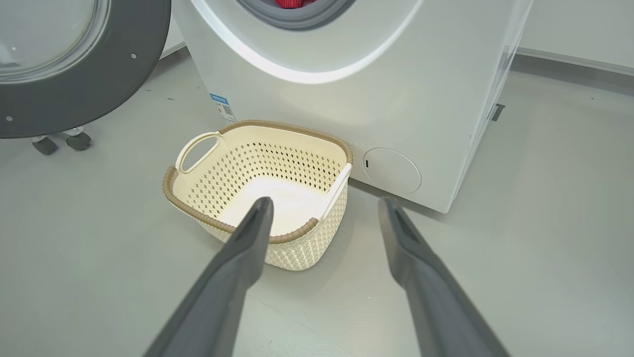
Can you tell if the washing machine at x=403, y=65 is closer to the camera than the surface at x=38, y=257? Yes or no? Yes
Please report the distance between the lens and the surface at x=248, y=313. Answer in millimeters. Around 399 millimeters
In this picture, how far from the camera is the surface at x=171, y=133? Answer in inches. Around 32.9 inches
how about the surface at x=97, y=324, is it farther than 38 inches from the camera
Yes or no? No
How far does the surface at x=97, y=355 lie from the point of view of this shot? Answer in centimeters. Around 37.0 centimeters
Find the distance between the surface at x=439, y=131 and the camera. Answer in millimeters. Around 380 millimeters
